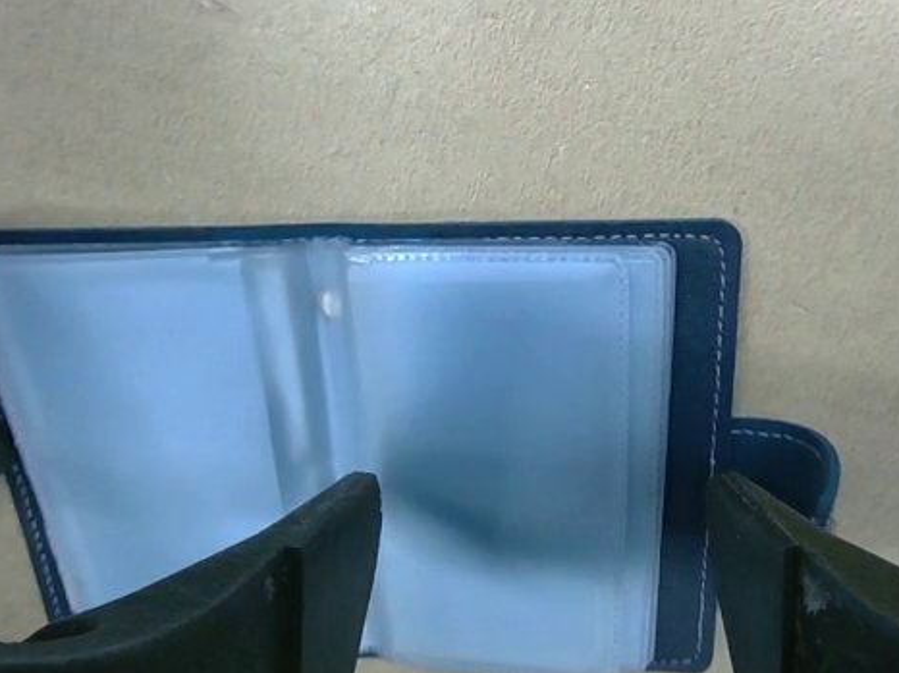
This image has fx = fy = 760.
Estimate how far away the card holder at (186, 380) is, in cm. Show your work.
Actual size ≈ 14.9 cm
Opposite edges: (22, 459), (714, 452)
Size in pixels = √((714 - 22)² + (459 - 452)²) = 692 px
Distance from the camera = focal length · actual size / size in pixels = 760 · 14.9 / 692 = 16.4 cm
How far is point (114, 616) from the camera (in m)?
0.080
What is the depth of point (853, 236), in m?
0.143
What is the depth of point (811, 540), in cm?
10.5
